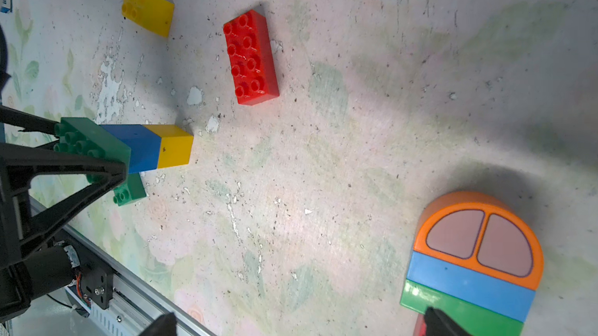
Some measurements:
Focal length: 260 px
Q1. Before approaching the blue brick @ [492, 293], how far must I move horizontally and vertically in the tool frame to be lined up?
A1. 11 cm right, 4 cm down

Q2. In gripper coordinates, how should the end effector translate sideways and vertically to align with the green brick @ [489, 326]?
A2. 11 cm right, 6 cm down

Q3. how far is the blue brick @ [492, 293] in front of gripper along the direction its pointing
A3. 5 cm

